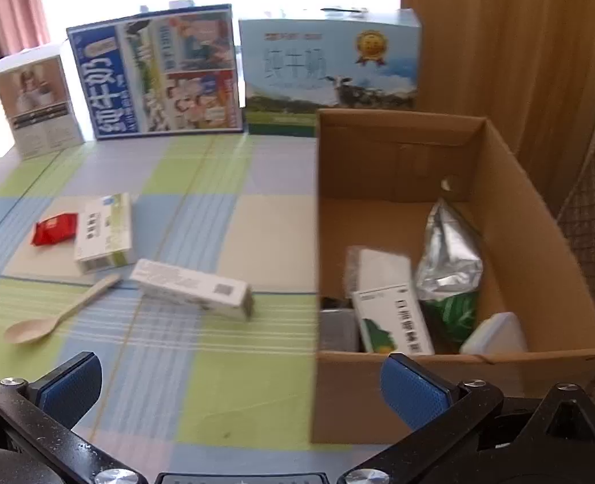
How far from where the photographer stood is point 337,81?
61.8 cm

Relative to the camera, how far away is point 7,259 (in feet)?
1.579

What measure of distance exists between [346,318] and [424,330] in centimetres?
7.4

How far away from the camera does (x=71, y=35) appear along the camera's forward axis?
56.4 cm

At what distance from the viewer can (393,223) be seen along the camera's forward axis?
1.729ft

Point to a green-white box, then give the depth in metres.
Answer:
[394, 327], 0.350 metres

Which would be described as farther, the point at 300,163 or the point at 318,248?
the point at 300,163

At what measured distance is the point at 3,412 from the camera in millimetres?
64

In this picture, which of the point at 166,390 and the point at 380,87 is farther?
the point at 380,87

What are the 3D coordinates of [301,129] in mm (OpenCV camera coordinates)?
(8, -183, 683)

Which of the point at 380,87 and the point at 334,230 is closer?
the point at 334,230

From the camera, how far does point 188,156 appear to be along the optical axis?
656 millimetres

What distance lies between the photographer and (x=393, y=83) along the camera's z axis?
605 mm

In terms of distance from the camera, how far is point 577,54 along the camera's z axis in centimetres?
67.8

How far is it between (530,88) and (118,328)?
0.841 meters

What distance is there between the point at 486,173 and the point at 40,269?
0.563 meters

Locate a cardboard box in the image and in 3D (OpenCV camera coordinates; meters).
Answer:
[528,213], at (0.227, -0.029, 0.375)

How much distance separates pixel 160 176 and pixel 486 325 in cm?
49.0

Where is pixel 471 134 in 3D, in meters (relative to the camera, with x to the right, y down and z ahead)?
(0.215, -0.130, 0.482)

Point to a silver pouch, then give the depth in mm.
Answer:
(451, 252), 420 mm

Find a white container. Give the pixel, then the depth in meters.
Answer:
(495,335), 0.330 meters
